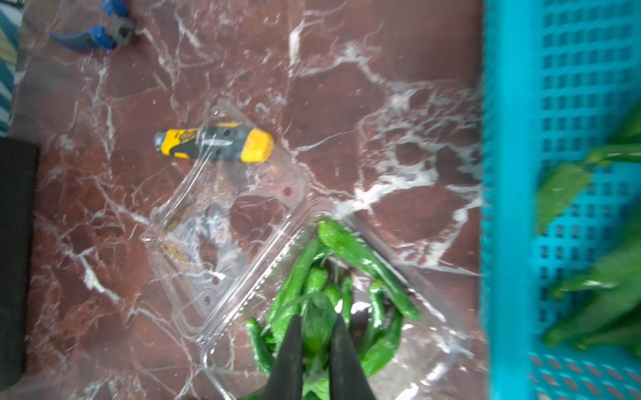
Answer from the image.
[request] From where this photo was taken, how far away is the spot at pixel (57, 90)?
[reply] 32.4 centimeters.
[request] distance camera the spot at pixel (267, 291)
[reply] 23.3 centimeters.
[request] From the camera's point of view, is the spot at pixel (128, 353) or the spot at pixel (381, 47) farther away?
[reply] The spot at pixel (128, 353).
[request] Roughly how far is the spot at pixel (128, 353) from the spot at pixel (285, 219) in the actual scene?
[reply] 26.3 centimeters.
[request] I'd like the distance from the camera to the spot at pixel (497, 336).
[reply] 9.3 centimeters.
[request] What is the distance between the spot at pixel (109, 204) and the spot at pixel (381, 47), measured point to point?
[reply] 36.8 centimeters.
